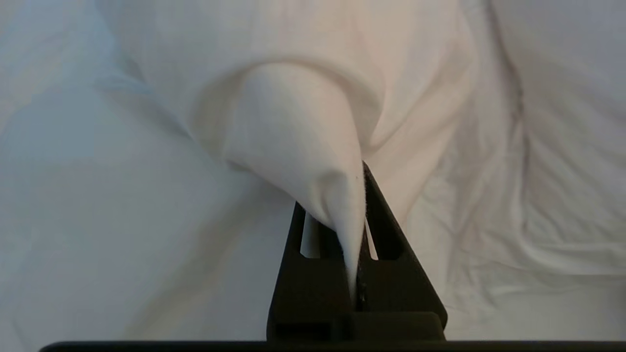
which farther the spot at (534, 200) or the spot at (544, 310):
The spot at (544, 310).
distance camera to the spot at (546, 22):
40.4 cm.
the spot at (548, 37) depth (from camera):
39.7 cm.
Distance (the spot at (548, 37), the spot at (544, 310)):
36.0 cm.
